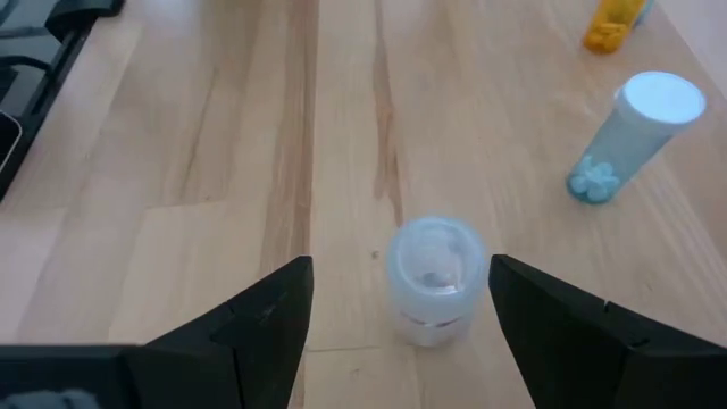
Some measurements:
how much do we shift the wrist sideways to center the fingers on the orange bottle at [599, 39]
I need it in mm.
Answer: Right 134 millimeters
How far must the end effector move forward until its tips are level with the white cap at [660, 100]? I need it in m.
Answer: Roughly 0.041 meters
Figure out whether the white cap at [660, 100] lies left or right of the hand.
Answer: Right
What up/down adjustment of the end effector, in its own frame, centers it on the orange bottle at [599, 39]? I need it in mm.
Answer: Up 73 millimeters
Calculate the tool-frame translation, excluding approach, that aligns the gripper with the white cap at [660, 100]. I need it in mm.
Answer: Right 96 millimeters, up 45 millimeters
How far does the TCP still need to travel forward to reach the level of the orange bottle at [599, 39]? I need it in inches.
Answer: Roughly 6.0 inches
